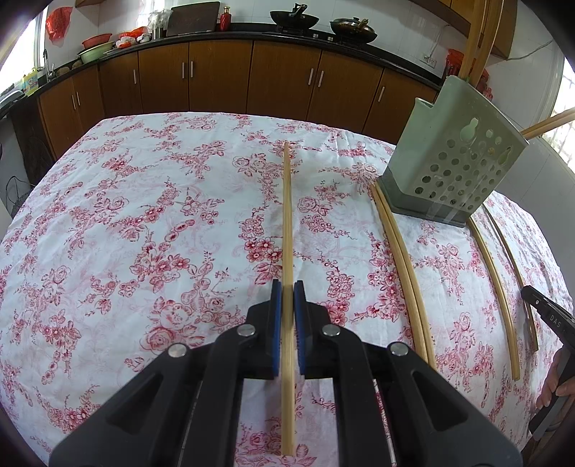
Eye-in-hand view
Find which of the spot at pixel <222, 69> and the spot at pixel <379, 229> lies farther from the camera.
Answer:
spot at pixel <222, 69>
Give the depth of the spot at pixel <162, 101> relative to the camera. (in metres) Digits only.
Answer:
1.093
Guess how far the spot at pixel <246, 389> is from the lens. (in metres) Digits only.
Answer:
0.092
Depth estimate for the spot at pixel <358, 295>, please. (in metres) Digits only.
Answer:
0.138
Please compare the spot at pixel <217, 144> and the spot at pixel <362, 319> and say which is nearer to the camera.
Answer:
spot at pixel <362, 319>
